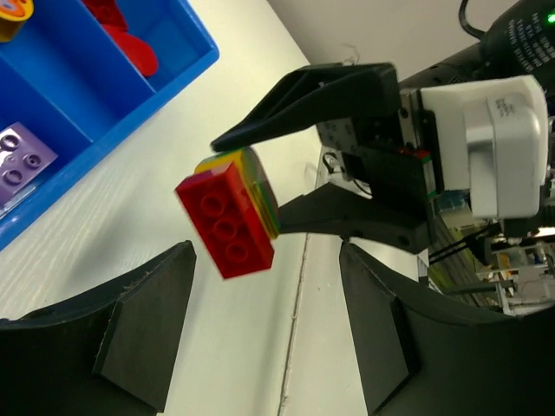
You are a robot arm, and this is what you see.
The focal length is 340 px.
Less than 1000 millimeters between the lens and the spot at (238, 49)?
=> yep
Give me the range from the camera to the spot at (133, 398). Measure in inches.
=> It's about 3.6 inches away.
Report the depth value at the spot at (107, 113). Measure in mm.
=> I'd estimate 315 millimeters.
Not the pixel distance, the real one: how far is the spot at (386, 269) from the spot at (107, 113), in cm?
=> I get 30.4 centimeters.
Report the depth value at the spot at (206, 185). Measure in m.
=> It's about 0.179 meters away.
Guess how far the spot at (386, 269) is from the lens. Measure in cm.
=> Roughly 10.8 centimeters from the viewpoint.
